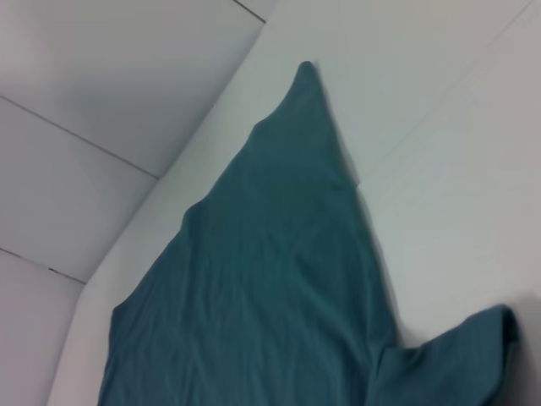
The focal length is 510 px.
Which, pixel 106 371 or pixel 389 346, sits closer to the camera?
pixel 389 346

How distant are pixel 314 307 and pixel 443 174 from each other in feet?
0.43

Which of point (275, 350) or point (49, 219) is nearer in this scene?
point (275, 350)

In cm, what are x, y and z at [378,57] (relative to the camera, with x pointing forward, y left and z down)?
(48.8, -9.8, -14.0)

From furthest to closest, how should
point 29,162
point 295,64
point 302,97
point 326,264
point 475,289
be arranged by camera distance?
point 29,162, point 295,64, point 302,97, point 326,264, point 475,289

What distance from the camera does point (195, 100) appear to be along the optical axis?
3.209 ft

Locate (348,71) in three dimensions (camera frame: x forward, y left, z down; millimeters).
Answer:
(530, -76, -138)

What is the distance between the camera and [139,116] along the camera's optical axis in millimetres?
989

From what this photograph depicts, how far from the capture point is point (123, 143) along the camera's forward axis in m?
1.02

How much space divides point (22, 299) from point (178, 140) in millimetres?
512

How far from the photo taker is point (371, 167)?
16.10 inches

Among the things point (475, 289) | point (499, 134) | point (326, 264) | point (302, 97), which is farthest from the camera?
point (302, 97)

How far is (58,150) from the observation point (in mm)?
1022

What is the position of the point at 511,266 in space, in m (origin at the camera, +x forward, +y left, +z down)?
(0.258, -0.118, 0.030)

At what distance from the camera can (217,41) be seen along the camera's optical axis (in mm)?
923

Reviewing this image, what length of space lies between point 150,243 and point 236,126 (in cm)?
27.8

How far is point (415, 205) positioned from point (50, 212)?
970mm

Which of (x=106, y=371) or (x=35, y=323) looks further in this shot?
(x=35, y=323)

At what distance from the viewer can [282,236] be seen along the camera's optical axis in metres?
0.48

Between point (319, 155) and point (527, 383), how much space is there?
30.3 centimetres

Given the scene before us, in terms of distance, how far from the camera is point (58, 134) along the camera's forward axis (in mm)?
1000

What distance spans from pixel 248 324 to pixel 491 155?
253 mm

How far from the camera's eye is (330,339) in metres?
0.34
